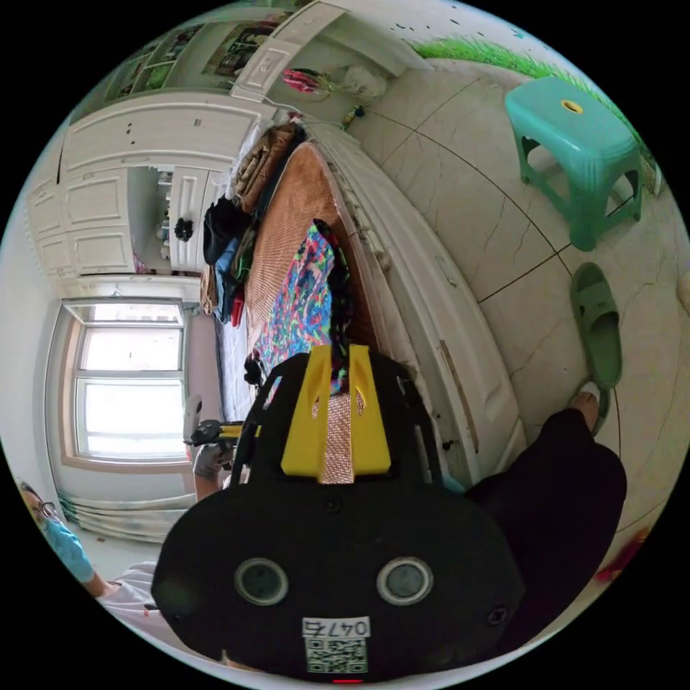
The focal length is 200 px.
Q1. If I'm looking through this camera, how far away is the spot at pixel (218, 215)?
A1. Approx. 73.7 cm.

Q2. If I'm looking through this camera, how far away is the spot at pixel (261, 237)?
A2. Approx. 77.9 cm.

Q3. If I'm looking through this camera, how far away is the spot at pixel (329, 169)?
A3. Approx. 36.1 cm.

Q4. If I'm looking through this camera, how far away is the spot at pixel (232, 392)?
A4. Approx. 148.1 cm.

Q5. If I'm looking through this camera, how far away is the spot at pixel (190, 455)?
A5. Approx. 180.7 cm.

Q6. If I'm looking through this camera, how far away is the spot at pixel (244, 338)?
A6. Approx. 100.9 cm.

